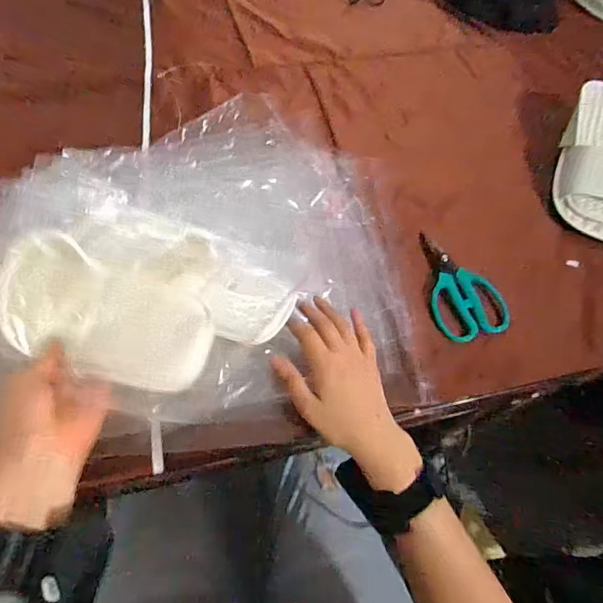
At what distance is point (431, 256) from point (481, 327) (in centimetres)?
10.6

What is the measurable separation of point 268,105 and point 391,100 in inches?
8.70

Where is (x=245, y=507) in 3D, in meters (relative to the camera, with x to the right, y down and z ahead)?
(-0.079, 0.284, 0.636)

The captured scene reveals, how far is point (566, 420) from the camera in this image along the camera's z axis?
92.4 centimetres

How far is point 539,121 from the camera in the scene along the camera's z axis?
0.688 m

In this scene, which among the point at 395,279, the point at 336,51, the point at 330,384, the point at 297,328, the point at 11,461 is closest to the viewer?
the point at 11,461

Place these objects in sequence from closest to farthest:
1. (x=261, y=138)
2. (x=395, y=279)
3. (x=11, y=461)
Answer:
(x=11, y=461) < (x=395, y=279) < (x=261, y=138)

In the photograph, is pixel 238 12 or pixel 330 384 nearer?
pixel 330 384

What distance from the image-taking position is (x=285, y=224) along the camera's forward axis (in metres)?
0.537

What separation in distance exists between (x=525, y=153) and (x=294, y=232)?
41.4 centimetres

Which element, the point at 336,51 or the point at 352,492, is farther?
the point at 336,51

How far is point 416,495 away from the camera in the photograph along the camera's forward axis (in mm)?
383

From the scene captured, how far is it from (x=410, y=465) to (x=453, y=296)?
0.215 m

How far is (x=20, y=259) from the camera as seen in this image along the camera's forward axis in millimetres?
367

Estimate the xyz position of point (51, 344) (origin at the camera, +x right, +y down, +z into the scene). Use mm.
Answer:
(-213, 36, 377)

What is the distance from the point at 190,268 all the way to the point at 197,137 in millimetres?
217

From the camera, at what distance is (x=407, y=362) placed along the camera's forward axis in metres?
0.478

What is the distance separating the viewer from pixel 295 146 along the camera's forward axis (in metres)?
0.582

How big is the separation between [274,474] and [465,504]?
67.1cm

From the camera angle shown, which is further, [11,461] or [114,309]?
[114,309]

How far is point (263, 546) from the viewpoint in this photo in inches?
23.58

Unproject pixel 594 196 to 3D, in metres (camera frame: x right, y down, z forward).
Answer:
(0.388, -0.140, 0.591)

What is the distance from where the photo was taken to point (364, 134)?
0.667m
